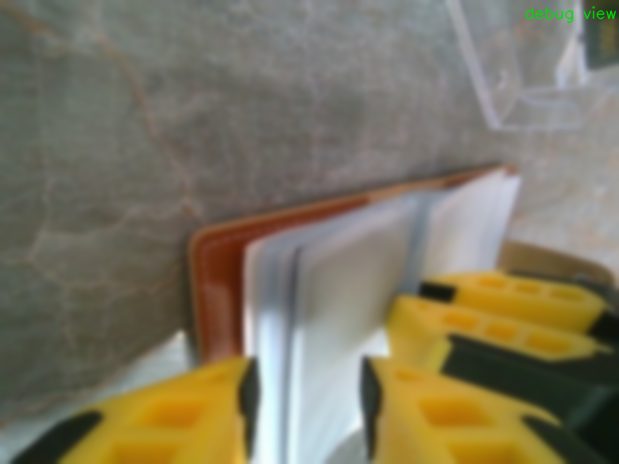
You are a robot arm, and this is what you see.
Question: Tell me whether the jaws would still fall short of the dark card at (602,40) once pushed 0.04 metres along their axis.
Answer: Yes.

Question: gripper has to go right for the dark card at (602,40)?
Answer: Yes.

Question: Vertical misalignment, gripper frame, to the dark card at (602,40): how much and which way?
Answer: 0.075 metres up.

